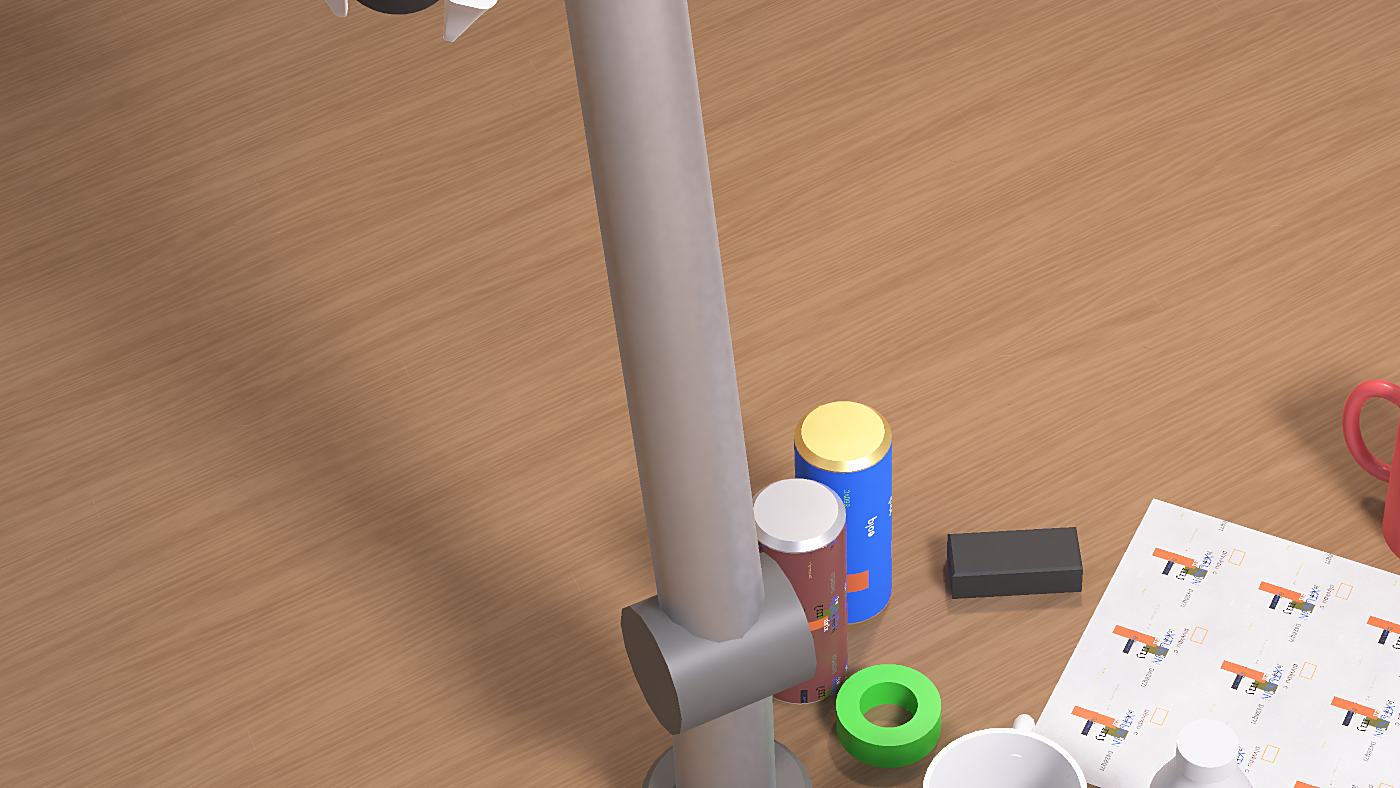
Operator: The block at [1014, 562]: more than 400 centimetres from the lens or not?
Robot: nope
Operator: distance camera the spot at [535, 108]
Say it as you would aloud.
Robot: two hundred nineteen centimetres
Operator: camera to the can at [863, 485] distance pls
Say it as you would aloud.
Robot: one hundred seventy-eight centimetres
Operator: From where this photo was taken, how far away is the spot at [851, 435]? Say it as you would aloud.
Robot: one hundred seventy-eight centimetres
